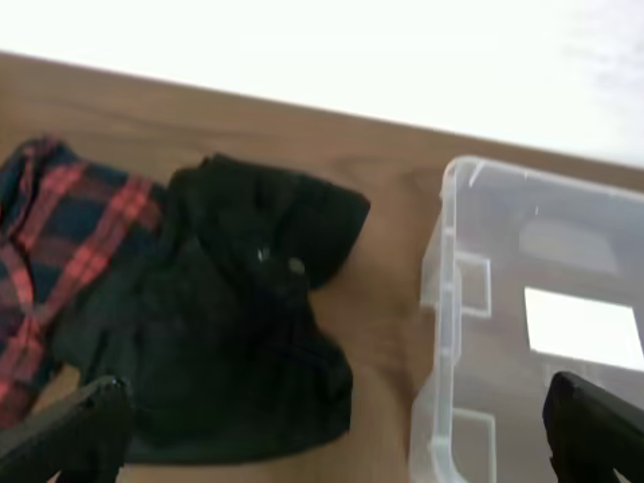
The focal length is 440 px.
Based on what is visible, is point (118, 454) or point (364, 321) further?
point (364, 321)

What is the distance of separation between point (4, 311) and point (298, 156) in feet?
1.141

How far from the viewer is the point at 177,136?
0.559 metres

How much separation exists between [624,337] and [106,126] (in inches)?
25.58

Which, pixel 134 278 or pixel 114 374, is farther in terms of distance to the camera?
pixel 134 278

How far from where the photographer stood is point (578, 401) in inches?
3.07

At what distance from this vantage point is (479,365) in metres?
0.416

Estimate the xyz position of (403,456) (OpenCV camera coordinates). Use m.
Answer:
(0.070, 0.186, 0.373)

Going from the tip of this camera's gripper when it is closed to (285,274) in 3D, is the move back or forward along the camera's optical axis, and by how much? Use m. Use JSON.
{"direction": "forward", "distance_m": 0.284}

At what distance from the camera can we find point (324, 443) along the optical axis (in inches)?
13.77

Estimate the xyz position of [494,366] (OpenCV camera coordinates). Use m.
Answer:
(0.166, 0.121, 0.416)

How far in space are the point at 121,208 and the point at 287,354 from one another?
228 millimetres

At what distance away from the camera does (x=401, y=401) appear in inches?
15.71

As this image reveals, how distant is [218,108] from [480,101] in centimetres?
35.0

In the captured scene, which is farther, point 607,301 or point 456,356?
point 607,301

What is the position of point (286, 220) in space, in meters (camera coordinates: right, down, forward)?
(-0.035, -0.021, 0.433)

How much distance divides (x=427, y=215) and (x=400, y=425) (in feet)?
0.806

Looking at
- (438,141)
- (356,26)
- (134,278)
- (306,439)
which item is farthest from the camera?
(438,141)

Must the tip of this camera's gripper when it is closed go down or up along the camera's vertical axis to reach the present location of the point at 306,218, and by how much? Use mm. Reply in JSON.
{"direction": "up", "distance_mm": 58}

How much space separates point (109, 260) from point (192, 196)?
99mm

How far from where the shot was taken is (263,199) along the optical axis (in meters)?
0.443

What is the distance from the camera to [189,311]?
1.181 feet

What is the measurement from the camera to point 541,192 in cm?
39.8

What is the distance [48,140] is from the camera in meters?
0.496

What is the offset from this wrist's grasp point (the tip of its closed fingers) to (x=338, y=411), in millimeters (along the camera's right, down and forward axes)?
(13, 107, 264)

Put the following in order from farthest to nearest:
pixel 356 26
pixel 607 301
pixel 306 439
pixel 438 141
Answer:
pixel 438 141 > pixel 356 26 > pixel 607 301 > pixel 306 439

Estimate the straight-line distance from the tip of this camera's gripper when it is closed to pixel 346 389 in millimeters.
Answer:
292
